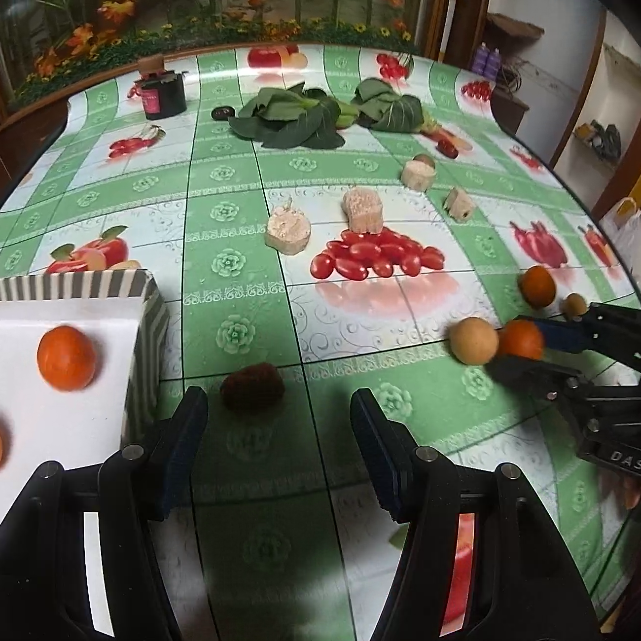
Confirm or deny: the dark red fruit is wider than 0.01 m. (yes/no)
Yes.

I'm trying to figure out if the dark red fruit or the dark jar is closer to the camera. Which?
dark red fruit

